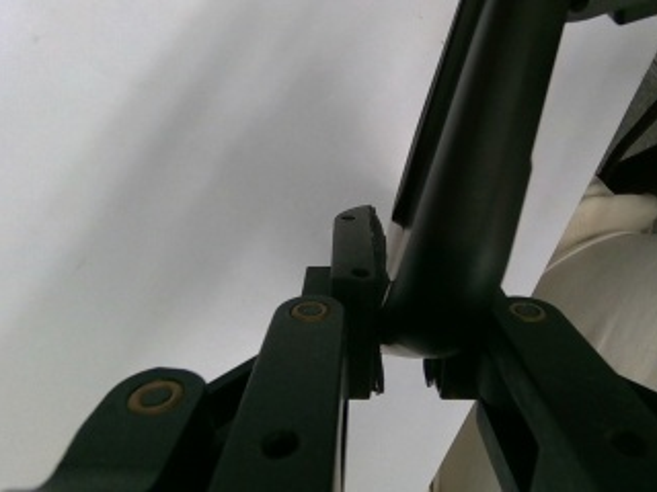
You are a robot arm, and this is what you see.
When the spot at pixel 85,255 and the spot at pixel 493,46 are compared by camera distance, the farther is the spot at pixel 85,255.
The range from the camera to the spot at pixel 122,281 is 195 mm.
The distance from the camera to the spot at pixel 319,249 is 217 mm.
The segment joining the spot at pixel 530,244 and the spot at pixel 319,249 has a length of 125 mm.
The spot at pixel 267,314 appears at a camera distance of 211 mm.
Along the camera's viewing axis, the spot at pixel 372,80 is 224 mm out.
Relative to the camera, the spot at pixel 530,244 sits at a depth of 249 mm.
